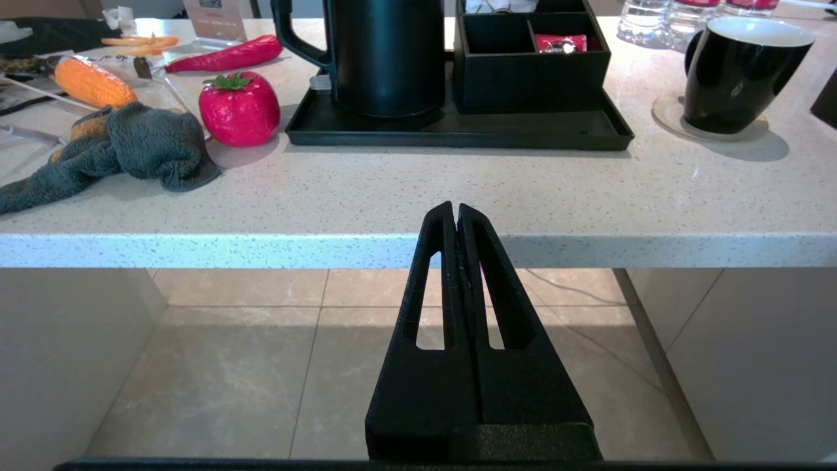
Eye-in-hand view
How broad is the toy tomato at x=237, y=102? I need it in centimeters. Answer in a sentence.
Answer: The span of the toy tomato at x=237, y=102 from edge to edge is 7.4 cm.
